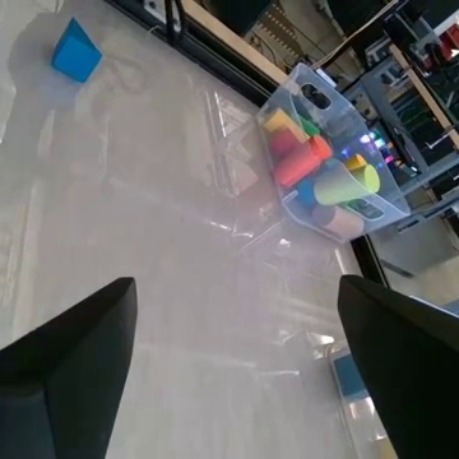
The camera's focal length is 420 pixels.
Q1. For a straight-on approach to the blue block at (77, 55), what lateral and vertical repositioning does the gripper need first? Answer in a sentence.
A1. The gripper is lined up with the blue block at (77, 55) once it moves 104 millimeters to the left and 69 millimeters up.

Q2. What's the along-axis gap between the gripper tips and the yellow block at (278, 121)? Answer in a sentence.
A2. In the pointing direction, the distance still to close between the jaws and the yellow block at (278, 121) is 417 millimeters.

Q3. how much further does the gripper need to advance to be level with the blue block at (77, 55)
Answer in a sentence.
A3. Along the gripper's pointing direction, the blue block at (77, 55) lies ahead of the fingertips by 245 millimeters.

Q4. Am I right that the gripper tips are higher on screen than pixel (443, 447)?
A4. Yes.

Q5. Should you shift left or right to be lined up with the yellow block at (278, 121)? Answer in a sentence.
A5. Relative to the end effector, the yellow block at (278, 121) falls on the right.

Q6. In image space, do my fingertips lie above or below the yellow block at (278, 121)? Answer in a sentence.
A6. The fingertips appear below the yellow block at (278, 121) in the 2D image.

